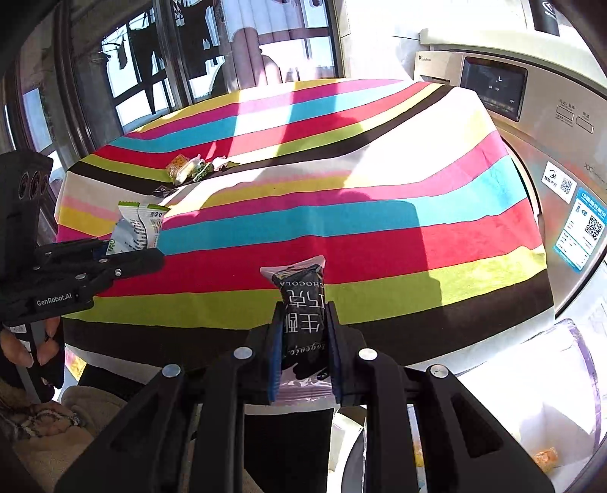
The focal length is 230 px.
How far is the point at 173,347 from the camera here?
182 mm

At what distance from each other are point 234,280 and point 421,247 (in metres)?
0.20

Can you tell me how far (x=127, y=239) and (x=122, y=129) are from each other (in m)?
2.99

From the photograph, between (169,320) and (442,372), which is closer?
(442,372)

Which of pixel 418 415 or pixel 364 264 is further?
pixel 364 264

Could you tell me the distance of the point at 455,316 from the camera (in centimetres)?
16.8

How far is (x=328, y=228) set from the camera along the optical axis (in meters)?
0.27

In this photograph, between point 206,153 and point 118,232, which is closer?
point 118,232

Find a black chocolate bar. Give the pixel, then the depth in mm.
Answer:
(302,303), 112 mm

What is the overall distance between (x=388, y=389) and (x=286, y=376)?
0.05 metres

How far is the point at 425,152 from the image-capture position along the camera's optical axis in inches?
12.77

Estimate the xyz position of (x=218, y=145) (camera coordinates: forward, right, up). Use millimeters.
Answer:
(519, -219, 268)

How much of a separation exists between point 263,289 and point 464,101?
41.2 centimetres

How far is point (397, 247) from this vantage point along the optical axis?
238mm

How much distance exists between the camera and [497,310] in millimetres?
160

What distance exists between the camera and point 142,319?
8.17 inches

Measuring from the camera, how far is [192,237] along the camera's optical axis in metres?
0.30

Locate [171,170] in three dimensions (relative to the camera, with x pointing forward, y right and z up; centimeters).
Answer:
(47.3, -32.2, 19.6)
